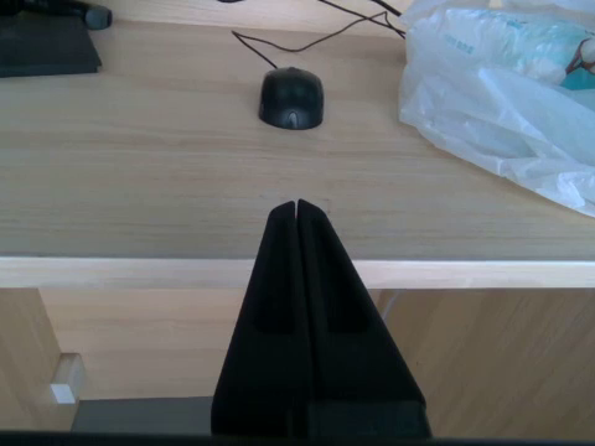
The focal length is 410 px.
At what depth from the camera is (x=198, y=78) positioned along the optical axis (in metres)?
0.39

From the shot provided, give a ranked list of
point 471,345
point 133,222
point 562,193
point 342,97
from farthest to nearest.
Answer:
point 471,345 > point 342,97 > point 562,193 > point 133,222

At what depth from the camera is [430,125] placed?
31.9cm

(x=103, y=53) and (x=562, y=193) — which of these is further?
(x=103, y=53)

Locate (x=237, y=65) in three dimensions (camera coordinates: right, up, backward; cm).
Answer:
(-6.5, 16.7, -43.2)

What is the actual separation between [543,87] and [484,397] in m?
0.50

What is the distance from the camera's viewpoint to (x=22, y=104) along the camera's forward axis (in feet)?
0.93

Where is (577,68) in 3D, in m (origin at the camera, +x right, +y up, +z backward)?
(0.200, 0.111, -0.310)

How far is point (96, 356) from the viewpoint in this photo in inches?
35.30

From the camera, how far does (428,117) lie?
32.3 cm

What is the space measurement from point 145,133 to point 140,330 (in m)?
0.71

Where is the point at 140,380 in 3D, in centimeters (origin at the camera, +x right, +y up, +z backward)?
(-40.2, -40.4, -99.7)

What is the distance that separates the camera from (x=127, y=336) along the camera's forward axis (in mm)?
871

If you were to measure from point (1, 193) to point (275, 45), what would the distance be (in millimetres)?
381

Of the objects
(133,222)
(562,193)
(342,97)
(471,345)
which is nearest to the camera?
(133,222)

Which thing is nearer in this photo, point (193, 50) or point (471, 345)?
point (193, 50)

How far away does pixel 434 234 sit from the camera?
0.22 m

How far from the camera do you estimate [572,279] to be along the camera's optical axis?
9.19 inches

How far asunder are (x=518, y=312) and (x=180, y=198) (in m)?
0.48

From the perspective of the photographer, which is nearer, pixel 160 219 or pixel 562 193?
pixel 160 219

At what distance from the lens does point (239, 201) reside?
224mm

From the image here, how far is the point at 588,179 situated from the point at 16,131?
0.35 meters

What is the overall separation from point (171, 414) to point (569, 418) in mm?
863
